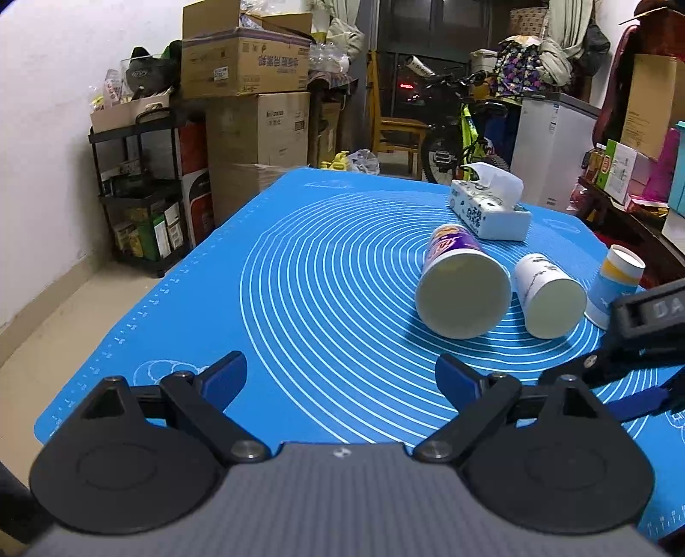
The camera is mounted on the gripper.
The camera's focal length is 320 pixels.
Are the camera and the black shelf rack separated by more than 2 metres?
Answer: No
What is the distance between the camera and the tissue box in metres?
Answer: 0.412
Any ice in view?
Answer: No
